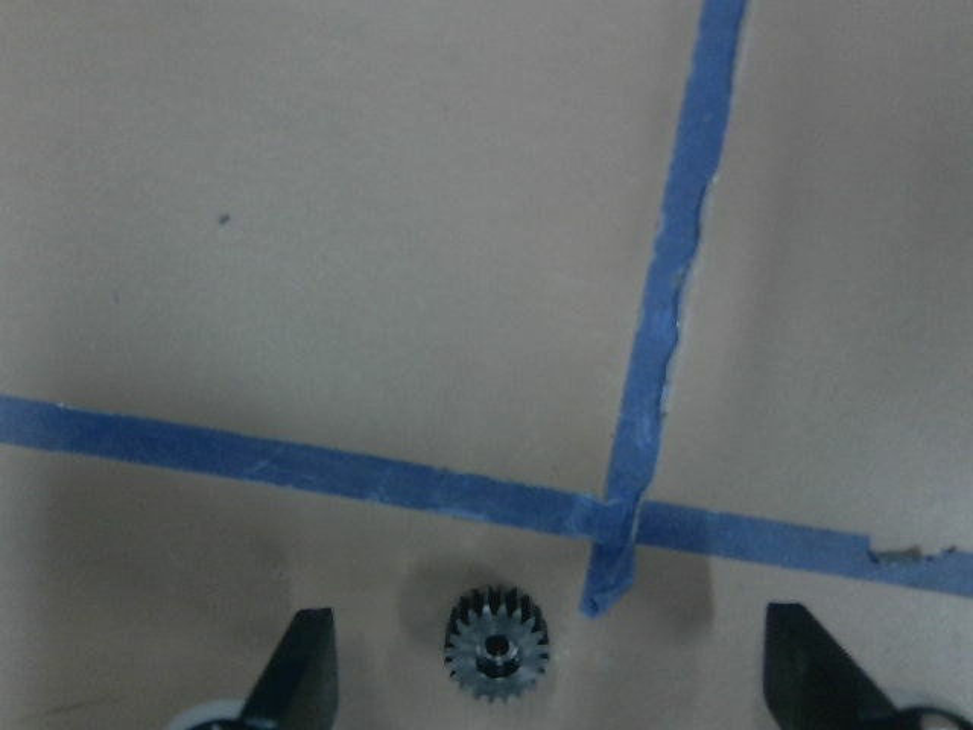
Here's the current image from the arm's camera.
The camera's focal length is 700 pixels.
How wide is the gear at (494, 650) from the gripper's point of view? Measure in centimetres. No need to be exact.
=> 2 centimetres
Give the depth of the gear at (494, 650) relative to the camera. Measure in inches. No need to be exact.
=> 6 inches
